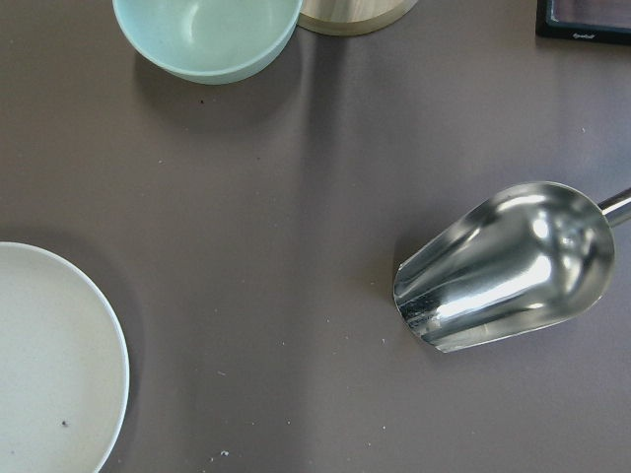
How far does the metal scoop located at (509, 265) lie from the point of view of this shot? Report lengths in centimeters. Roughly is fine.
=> Approximately 32 cm.
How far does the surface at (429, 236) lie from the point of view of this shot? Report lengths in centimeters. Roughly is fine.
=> Approximately 35 cm.
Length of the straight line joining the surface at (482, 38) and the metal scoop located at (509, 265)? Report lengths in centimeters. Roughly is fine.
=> Approximately 19 cm.
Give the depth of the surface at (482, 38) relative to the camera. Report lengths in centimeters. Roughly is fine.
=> Approximately 37 cm.
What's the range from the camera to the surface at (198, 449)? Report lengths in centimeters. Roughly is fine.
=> Approximately 34 cm.
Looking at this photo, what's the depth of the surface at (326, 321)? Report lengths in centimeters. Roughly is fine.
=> Approximately 35 cm.
